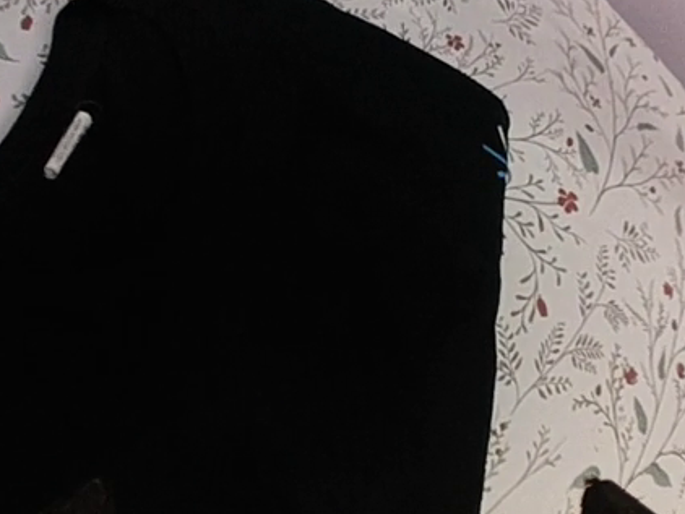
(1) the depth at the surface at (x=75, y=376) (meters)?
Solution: Depth: 0.186 m.
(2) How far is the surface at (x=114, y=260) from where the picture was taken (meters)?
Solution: Approximately 0.205 m.
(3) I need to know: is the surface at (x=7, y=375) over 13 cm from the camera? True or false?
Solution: True.
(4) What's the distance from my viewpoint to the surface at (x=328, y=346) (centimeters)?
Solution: Looks like 22.7 cm.
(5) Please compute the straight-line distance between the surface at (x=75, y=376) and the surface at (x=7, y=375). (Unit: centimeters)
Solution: Approximately 2.7 cm.
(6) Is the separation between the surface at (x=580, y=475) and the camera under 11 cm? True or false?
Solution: False.
